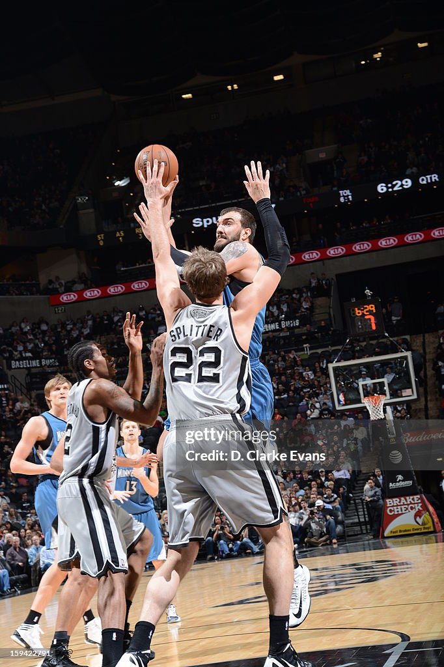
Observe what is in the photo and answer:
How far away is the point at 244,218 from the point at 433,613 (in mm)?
3030

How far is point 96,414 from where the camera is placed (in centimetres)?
416

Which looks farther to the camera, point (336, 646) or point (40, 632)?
point (40, 632)

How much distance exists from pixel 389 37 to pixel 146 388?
20732mm

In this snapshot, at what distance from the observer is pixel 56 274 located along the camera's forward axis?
106ft

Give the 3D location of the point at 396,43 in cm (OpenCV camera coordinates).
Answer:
(820, -1357, 3416)

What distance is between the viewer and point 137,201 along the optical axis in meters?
33.0

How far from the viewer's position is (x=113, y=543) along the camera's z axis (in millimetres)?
4055

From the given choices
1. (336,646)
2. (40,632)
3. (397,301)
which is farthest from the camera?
(397,301)

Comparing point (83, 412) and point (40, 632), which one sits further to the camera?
point (40, 632)

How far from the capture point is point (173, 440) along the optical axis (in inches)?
146

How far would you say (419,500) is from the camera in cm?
1490

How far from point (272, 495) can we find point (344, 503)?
1404cm

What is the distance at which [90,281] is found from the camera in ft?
104

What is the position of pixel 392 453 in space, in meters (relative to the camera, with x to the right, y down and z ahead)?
(3.64, 2.54, 15.50)

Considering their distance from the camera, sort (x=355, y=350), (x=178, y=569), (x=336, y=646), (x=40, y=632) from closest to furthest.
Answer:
(x=178, y=569) < (x=336, y=646) < (x=40, y=632) < (x=355, y=350)

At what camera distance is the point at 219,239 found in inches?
185

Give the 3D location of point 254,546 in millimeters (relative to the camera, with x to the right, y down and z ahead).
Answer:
(743, 4817, 16453)

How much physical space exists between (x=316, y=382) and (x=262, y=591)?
48.9 feet

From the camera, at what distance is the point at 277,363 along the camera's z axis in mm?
24594

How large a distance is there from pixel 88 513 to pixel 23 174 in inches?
1262

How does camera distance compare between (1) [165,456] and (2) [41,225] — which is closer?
(1) [165,456]

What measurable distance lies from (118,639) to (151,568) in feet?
44.8
